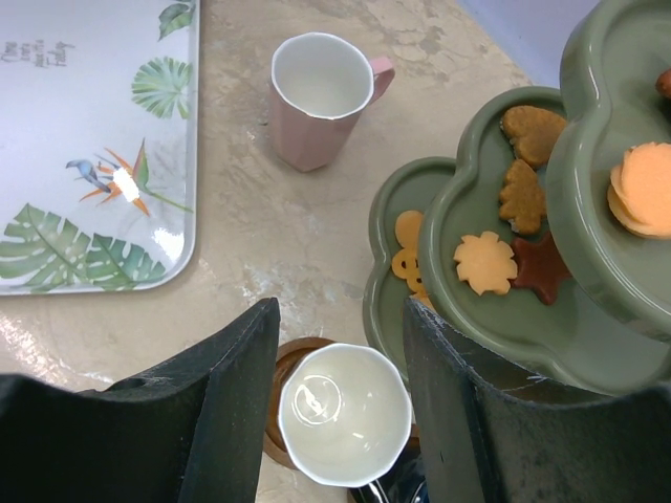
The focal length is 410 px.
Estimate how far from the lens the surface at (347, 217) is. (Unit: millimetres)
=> Estimated at 418 millimetres.
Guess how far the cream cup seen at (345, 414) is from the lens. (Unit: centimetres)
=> Somewhere near 34.4 centimetres.
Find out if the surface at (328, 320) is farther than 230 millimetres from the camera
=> Yep
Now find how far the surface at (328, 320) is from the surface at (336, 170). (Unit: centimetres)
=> Around 15.6 centimetres, point to point.
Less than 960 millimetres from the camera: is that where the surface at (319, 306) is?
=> Yep
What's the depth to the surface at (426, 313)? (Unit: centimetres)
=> Maybe 12.6 centimetres.
